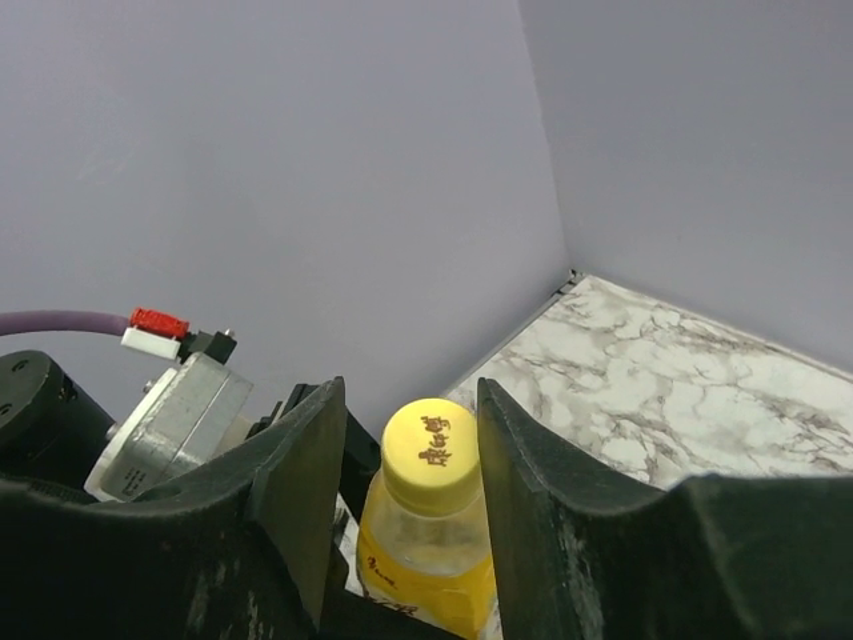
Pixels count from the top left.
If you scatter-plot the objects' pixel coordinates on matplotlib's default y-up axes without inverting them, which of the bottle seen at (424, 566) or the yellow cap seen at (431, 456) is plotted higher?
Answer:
the bottle
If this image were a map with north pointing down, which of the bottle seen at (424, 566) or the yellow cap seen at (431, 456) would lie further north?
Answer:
the bottle
